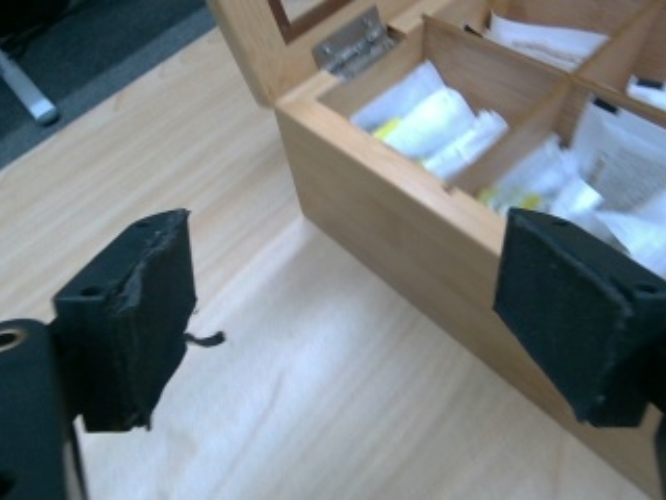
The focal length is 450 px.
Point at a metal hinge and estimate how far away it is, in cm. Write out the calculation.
Location: (354, 46)
Opposite edges: (341, 28), (367, 65)
Apparent size = √((367 − 341)² + (65 − 28)²) = 45 px
Real size ≈ 1.9 cm
Depth = focal length × real size / apparent size = 450 × 1.9 / 45 = 19.0 cm
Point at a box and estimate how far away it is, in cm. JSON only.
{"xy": [408, 221], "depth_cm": 15.8}
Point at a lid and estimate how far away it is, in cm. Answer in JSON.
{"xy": [275, 36], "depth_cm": 17.4}
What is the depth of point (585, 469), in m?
0.16
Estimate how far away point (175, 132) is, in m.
0.29
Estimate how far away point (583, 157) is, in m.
0.17
